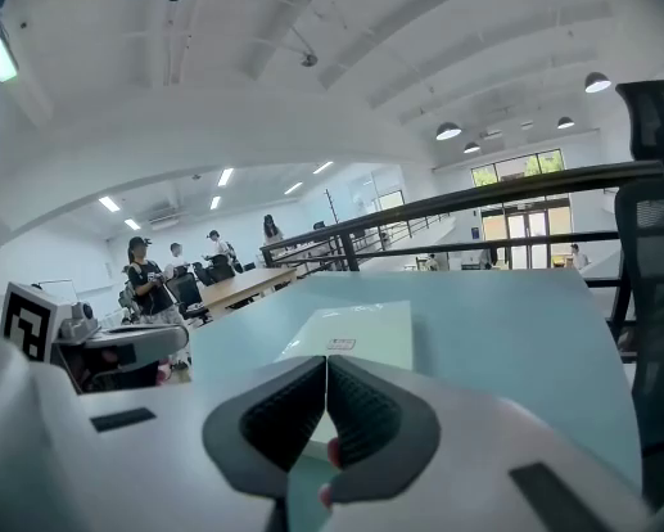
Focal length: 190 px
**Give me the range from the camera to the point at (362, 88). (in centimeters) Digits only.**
315.2

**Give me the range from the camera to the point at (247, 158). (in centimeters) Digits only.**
222.0

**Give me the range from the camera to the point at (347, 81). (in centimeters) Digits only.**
286.9

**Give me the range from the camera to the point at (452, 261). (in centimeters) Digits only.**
751.3

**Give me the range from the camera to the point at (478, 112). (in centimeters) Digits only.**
385.0

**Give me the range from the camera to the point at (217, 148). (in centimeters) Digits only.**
197.0

